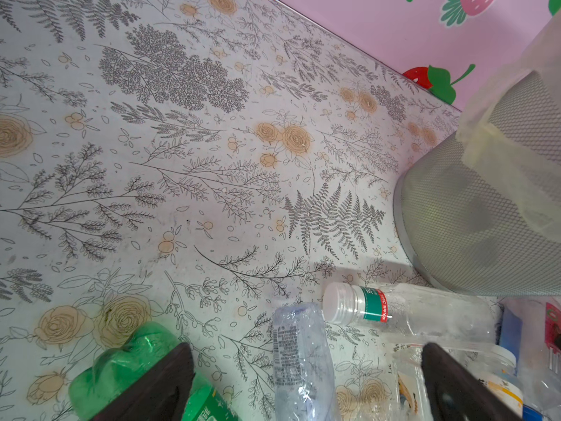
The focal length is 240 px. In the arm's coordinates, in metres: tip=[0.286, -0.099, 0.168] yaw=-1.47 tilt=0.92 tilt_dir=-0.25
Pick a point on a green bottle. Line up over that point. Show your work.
Green bottle: pixel (121, 366)
Where the gripper would land: (244, 331)
Error right in the picture ≈ -0.084 m
Error up in the picture ≈ -0.016 m
Picture right, in the arm's axes = (cos(yaw), sin(yaw)) = (cos(-1.47), sin(-1.47)) = (0.101, -0.995)
Picture up, in the arm's axes = (-sin(yaw), cos(yaw)) = (0.995, 0.101)
Move = error right × picture right + error up × picture up = -0.084 × (0.101, -0.995) + (-0.016) × (0.995, 0.101) = (-0.024, 0.082) m
New position = tip + move = (0.286, -0.099) + (-0.024, 0.082) = (0.262, -0.017) m
Distance to move = √((-0.024)² + 0.082²) = 0.085 m
Lined up to begin with (within 0.02 m)? 0.085 ≥ 0.02, so no
